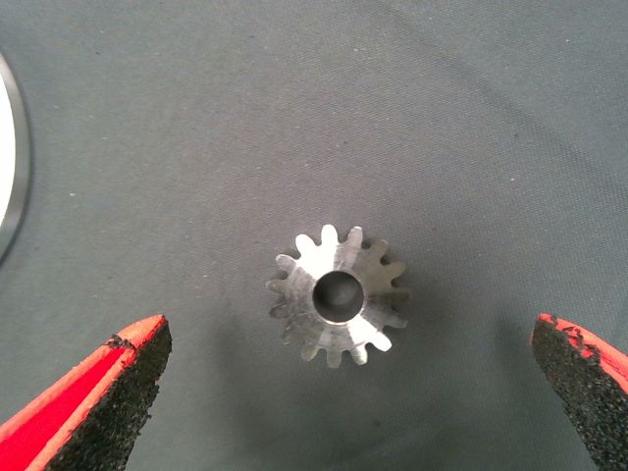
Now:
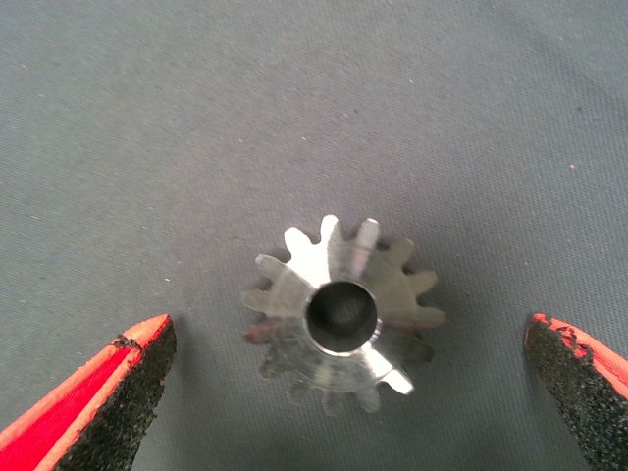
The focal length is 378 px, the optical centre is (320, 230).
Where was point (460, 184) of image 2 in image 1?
[427, 196]
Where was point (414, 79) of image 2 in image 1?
[389, 117]
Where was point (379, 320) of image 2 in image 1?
[365, 298]
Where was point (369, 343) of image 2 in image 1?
[359, 315]
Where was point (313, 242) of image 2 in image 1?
[316, 244]
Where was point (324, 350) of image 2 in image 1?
[326, 321]
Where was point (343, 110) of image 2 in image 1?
[336, 142]
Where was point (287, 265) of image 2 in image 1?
[297, 261]
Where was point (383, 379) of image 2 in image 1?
[369, 340]
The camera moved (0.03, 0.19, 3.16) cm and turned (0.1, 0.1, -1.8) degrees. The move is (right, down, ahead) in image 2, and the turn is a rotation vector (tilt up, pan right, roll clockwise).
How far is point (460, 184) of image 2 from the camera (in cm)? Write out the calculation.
Match in image 1: (427, 196)
Lens distortion: small
Corrected for the turn = (427, 196) rotated by (-0.1, -0.1, 1.8) degrees = (427, 200)
Parallax in x = 427 - 460 = -33 px
Pixels from centre = 427 - 320 = 107 px
Depth = (focal length · move right - pixels from centre · move ahead) / parallax = (378 · 0.03 - 107 · 3.16) / (-33) = (11.34 - 338.12) / (-33) = -326.78 / (-33) = 9.9 cm
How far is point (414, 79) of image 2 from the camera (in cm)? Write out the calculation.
Match in image 1: (389, 117)
Lens distortion: small
Corrected for the turn = (389, 117) rotated by (-0.1, -0.1, 1.8) degrees = (392, 120)
Parallax in y = 120 - 79 = 41 px
Pixels from centre = 120 - 230 = -110 px
Depth = (focal length · move down - pixels from centre · move ahead) / parallax = (378 · 0.19 - (-110) · 3.16) / 41 = (71.82 - (-347.6)) / 41 = 419.42 / 41 = 10.2 cm
